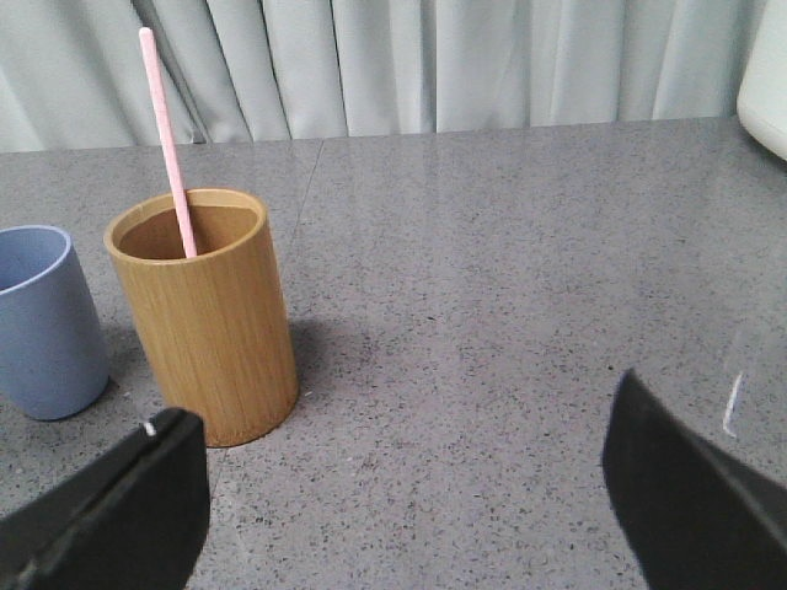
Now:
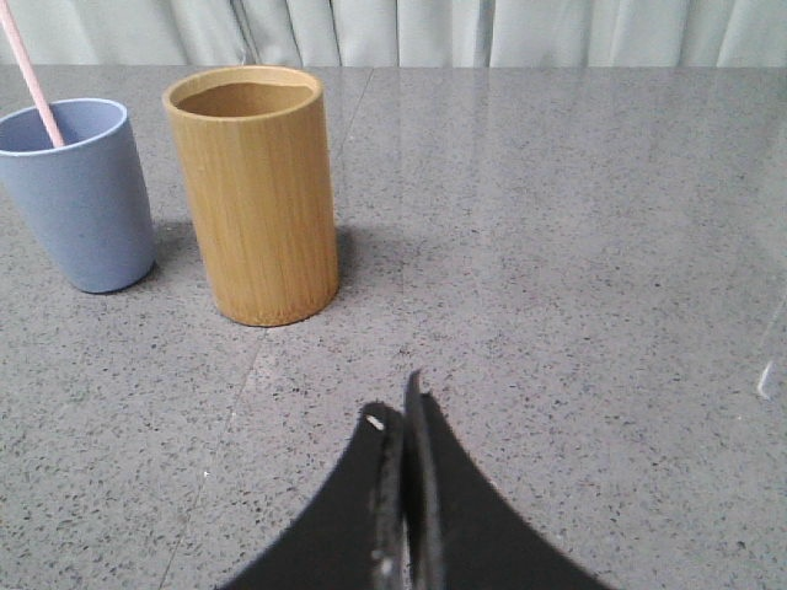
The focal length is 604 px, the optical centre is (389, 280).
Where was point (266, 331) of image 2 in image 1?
[226, 452]
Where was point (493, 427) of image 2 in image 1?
[460, 546]
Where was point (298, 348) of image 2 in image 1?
[259, 469]
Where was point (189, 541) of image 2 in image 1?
out of view
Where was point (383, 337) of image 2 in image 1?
[345, 449]
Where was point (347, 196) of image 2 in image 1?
[303, 286]
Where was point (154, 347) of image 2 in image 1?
hidden
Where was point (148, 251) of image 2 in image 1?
[100, 370]
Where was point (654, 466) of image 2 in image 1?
[620, 576]
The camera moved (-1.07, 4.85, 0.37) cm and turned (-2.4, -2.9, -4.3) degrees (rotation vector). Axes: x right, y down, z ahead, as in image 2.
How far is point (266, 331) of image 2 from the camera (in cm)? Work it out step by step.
Match in image 1: (226, 452)
Lens distortion: small
With the camera's turn undone = (226, 452) rotated by (2.4, 2.9, 4.3) degrees = (249, 412)
Shift in y = 412 − 331 = 81 px
Pixels from centre = 412 − 280 = 132 px
Depth = (focal length × move down − pixels from centre × move ahead) ÷ shift = (604 × 4.85 − 132 × 0.37) ÷ 81 = (2929.4 − 48.84) ÷ 81 = 2880.56 ÷ 81 = 35.6 cm
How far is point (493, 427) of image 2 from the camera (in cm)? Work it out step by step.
Match in image 1: (460, 546)
Lens distortion: small
With the camera's turn undone = (460, 546) rotated by (2.4, 2.9, 4.3) degrees = (471, 524)
Shift in y = 524 − 427 = 97 px
Pixels from centre = 524 − 280 = 244 px
Depth = (focal length × move down − pixels from centre × move ahead) ÷ shift = (604 × 4.85 − 244 × 0.37) ÷ 97 = (2929.4 − 90.28) ÷ 97 = 2839.12 ÷ 97 = 29.3 cm
